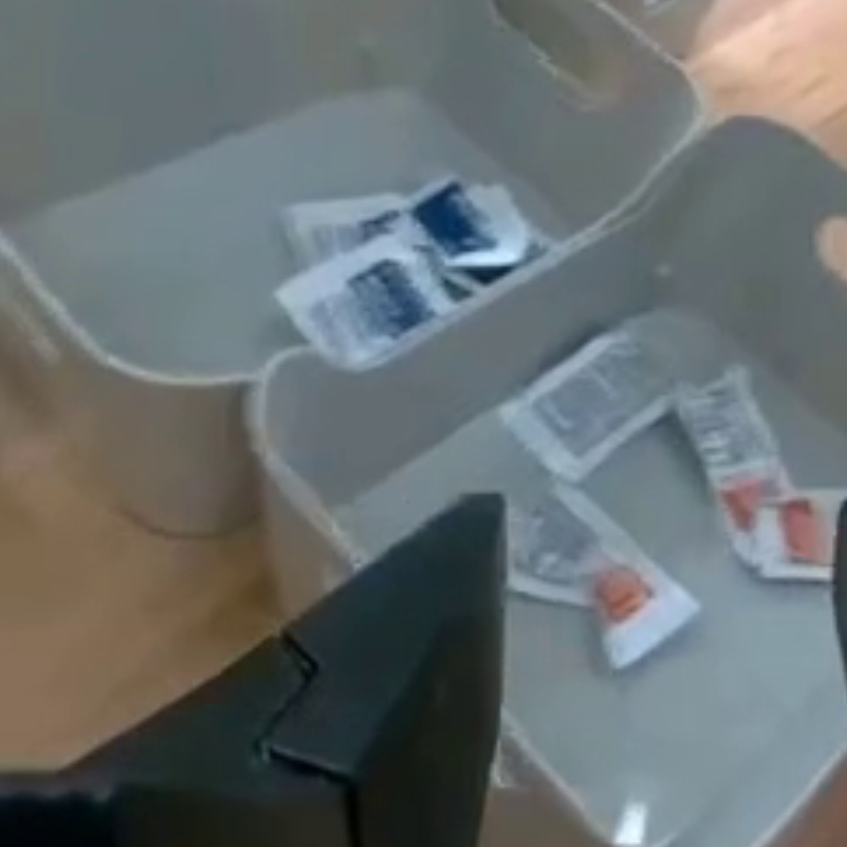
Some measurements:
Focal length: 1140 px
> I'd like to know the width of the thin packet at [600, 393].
3.1 centimetres
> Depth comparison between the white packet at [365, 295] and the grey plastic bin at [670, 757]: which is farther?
The white packet
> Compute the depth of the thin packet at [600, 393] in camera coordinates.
35.1 centimetres
